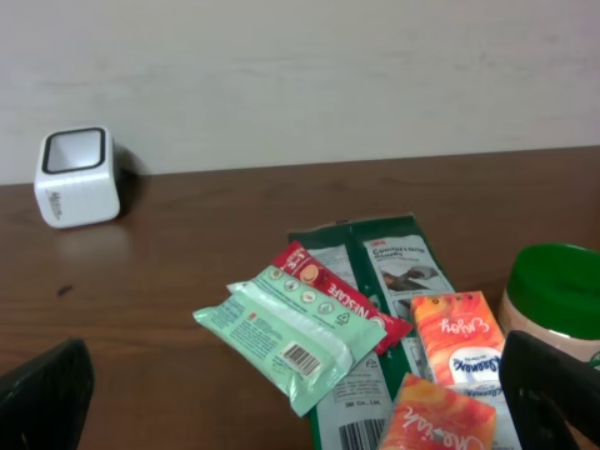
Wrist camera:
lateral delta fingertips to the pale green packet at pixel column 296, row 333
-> right 0.2 in
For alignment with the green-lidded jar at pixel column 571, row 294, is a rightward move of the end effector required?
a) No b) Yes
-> b
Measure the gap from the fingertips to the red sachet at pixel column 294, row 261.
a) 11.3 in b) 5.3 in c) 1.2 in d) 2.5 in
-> a
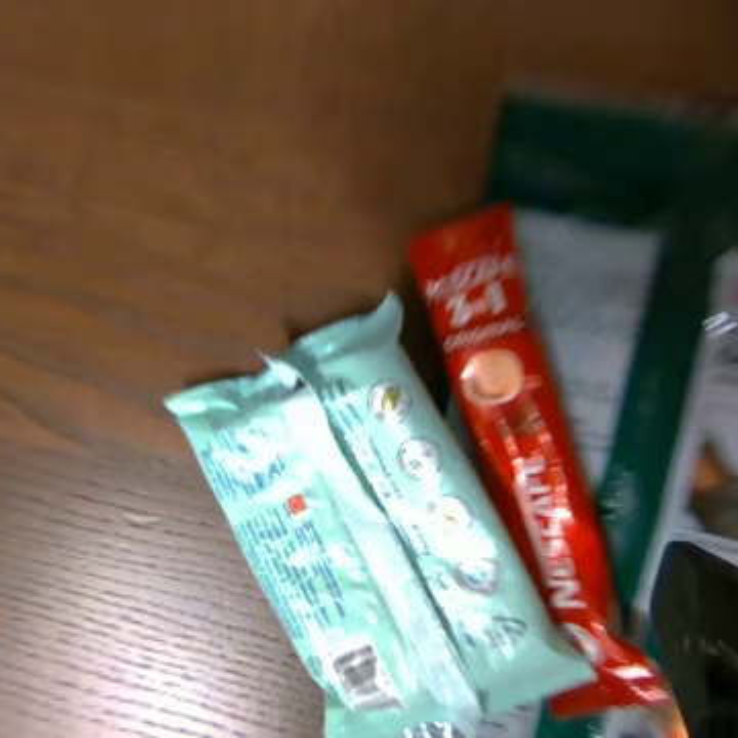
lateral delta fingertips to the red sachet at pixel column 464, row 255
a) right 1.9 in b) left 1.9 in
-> a
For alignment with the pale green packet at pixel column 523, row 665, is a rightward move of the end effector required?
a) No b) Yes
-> b
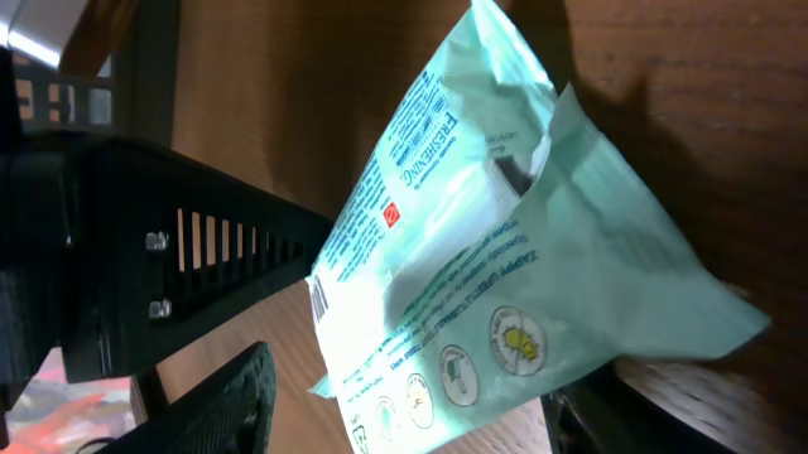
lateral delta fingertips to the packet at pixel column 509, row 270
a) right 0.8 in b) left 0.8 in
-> a
